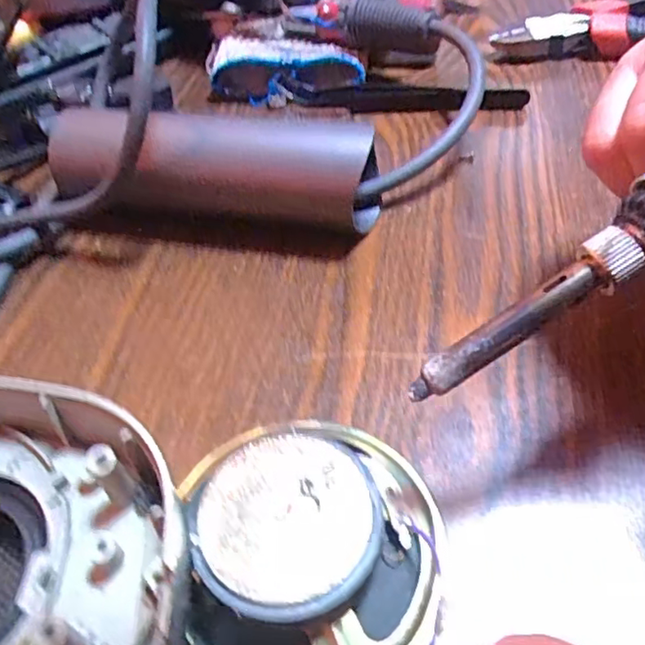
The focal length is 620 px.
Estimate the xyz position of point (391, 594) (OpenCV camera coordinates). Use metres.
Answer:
(0.016, 0.063, 0.145)

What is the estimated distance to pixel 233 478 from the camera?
0.489 feet

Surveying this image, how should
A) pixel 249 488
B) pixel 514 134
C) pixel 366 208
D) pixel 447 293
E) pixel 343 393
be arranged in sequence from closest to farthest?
pixel 249 488 → pixel 343 393 → pixel 447 293 → pixel 366 208 → pixel 514 134

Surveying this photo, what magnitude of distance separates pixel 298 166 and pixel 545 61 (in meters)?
0.170

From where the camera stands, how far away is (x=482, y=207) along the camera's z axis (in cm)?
24.6

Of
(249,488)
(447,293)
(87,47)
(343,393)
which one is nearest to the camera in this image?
(249,488)

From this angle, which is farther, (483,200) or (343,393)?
(483,200)

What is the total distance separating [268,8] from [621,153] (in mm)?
227

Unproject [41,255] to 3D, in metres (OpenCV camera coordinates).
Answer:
(-0.112, -0.027, 0.247)

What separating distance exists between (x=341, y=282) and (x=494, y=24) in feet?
0.756

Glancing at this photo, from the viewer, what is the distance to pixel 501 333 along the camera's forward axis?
133mm

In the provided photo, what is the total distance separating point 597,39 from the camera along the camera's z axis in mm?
310

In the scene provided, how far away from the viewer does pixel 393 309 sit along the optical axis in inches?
8.43

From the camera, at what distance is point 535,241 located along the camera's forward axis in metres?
0.231

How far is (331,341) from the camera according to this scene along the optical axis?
0.677 ft

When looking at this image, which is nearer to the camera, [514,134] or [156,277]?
[156,277]

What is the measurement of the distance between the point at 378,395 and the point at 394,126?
15.4 cm

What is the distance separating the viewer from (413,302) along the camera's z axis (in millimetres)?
216

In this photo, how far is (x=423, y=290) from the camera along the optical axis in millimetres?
220

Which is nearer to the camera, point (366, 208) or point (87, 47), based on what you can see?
point (366, 208)

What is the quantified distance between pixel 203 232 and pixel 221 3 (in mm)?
162

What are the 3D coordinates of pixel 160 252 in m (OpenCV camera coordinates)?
(-0.063, -0.027, 0.242)
